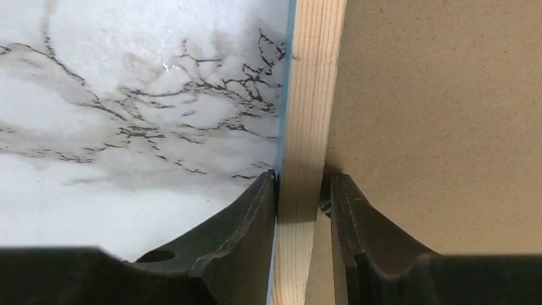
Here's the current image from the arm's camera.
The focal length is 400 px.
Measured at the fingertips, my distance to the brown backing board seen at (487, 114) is 3.0 in.
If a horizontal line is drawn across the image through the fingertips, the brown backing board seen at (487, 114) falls above it.
